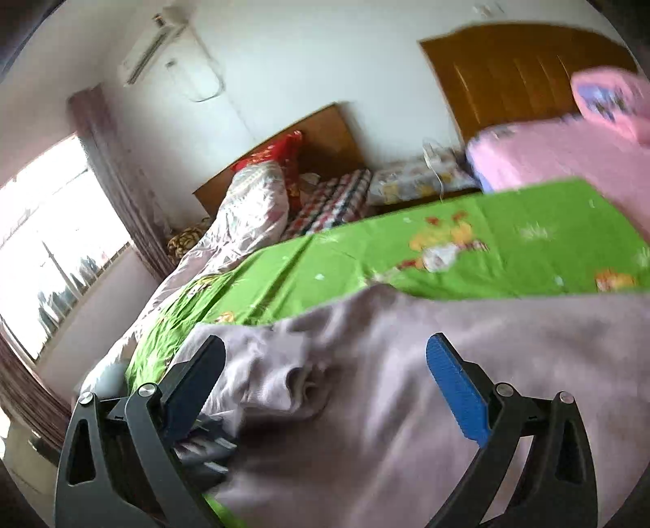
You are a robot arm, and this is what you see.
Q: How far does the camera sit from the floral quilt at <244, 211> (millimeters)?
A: Roughly 1355 millimeters.
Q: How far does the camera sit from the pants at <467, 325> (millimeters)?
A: Roughly 191 millimeters.
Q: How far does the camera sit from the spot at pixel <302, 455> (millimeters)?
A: Roughly 164 millimeters.
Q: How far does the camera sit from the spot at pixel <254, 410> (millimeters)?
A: Roughly 186 millimeters.
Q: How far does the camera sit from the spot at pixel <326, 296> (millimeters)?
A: Roughly 368 millimeters.
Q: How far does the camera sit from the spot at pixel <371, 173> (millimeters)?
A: Roughly 1444 millimeters.
